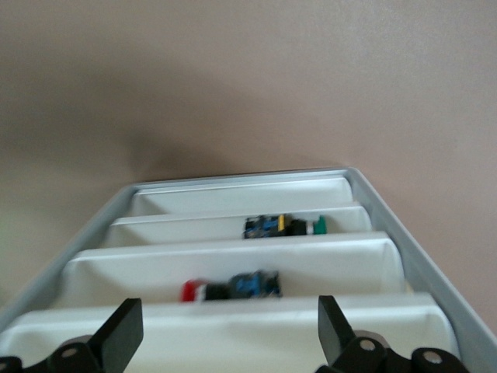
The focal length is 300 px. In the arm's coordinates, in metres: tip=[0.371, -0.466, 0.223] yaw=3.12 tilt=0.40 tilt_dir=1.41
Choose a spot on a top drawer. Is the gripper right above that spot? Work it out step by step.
Top drawer: pixel (233, 329)
Spot straight below the gripper: (251, 154)
Gap right in the picture ≈ 0.000 m
Gap up in the picture ≈ -0.018 m
Picture right, in the arm's axes = (cos(yaw), sin(yaw)) = (cos(3.12), sin(3.12)) = (-1.000, 0.022)
Picture up, in the arm's axes = (-sin(yaw), cos(yaw)) = (-0.022, -1.000)
Move = gap right × picture right + gap up × picture up = 0.000 × (-1.000, 0.022) + (-0.018) × (-0.022, -1.000) = (0.000, 0.018) m
Goal = tip + move = (0.371, -0.466) + (0.000, 0.018) = (0.371, -0.448) m
Length of the move = √(0.000² + 0.018²) = 0.018 m
Lined up (within 0.02 m)? 0.018 < 0.02, so yes
